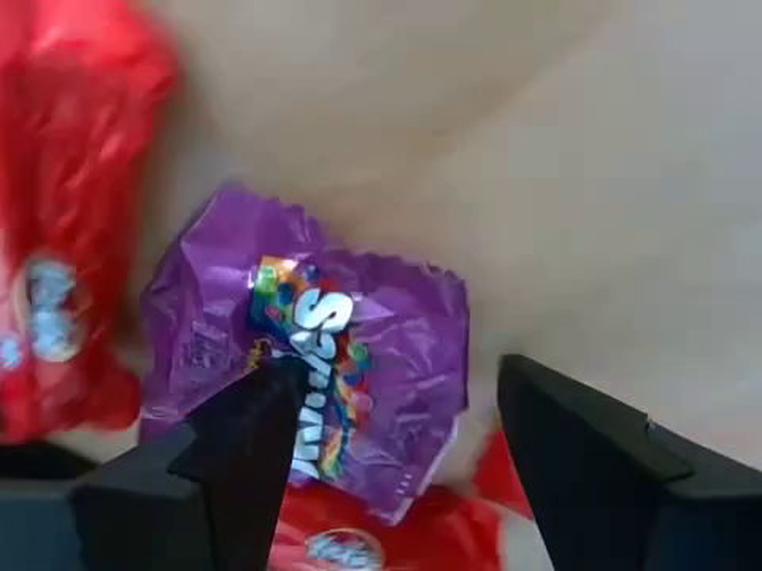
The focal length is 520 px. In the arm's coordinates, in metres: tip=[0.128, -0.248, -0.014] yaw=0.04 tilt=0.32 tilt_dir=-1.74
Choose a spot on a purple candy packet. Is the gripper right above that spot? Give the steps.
Purple candy packet: at (316, 373)
Where the gripper would land: (406, 379)
Gap right in the image ≈ -0.018 m
Gap up in the image ≈ 0.009 m
Image right, in the arm's axes = (cos(yaw), sin(yaw)) = (cos(0.04), sin(0.04)) = (0.999, 0.040)
Image up, in the arm's axes = (-sin(yaw), cos(yaw)) = (-0.040, 0.999)
Move = gap right * image right + gap up * image up = -0.018 * (0.999, 0.040) + 0.009 * (-0.040, 0.999) = (-0.018, 0.008) m
Target = tip + move = (0.128, -0.248) + (-0.018, 0.008) = (0.110, -0.240) m
Distance to move = sqrt((-0.018)^2 + 0.008^2) = 0.01970 m
Lined up (within 0.02 m)? 0.01970 < 0.02, so yes
